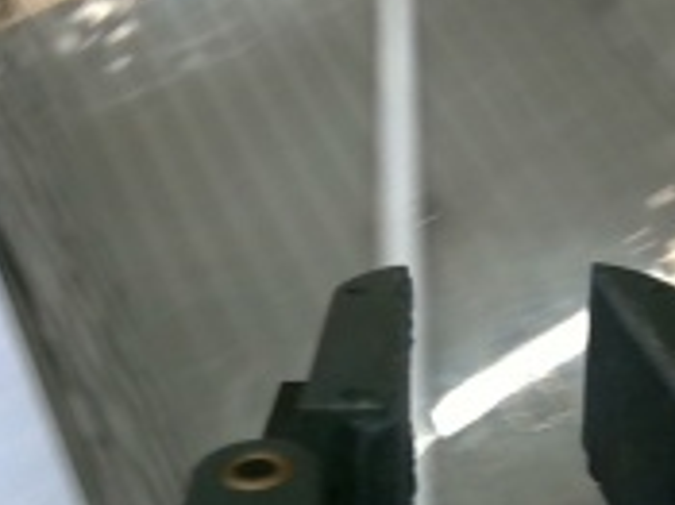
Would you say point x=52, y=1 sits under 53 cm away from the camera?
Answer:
yes
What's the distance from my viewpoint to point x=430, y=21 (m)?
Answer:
0.232 m
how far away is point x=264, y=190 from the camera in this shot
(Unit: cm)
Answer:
21.7 cm
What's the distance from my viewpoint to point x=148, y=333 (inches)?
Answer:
8.1 in
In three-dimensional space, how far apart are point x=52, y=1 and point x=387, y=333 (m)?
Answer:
0.199 m
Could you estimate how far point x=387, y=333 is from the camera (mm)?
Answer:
90 mm
